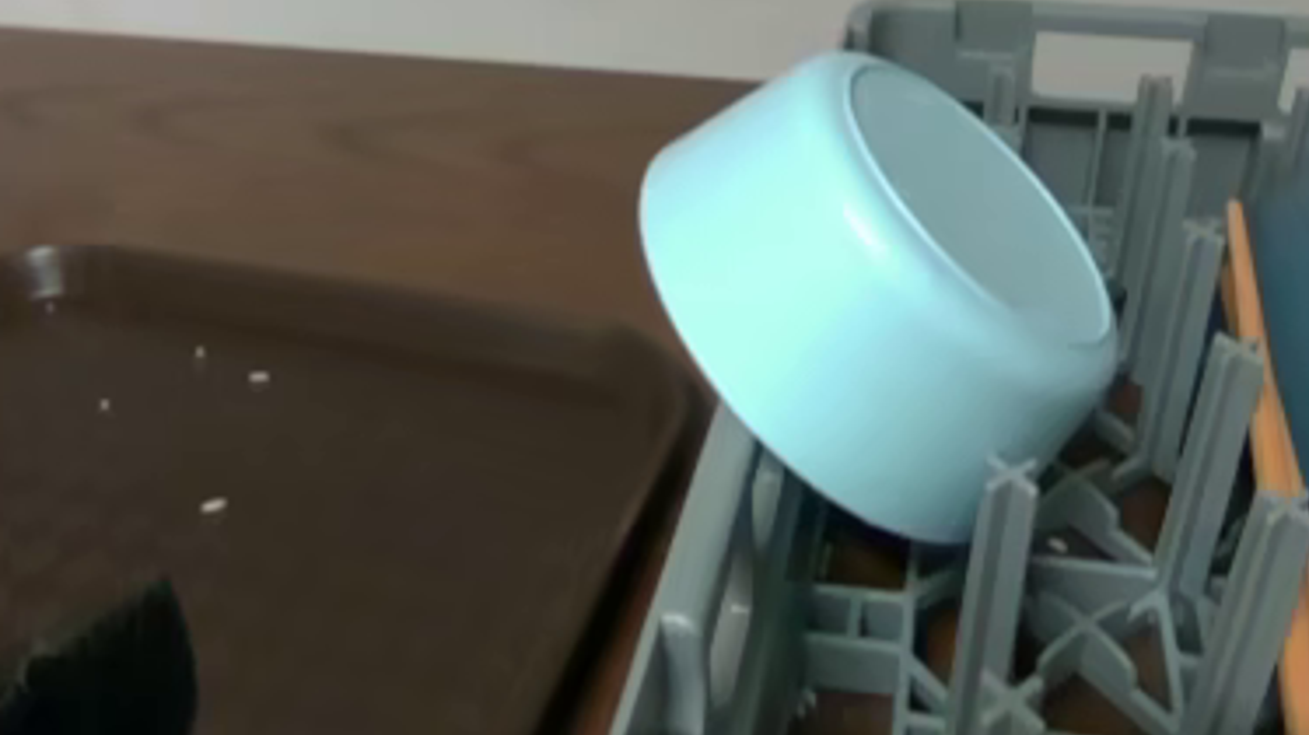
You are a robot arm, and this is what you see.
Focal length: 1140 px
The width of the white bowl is 102mm.
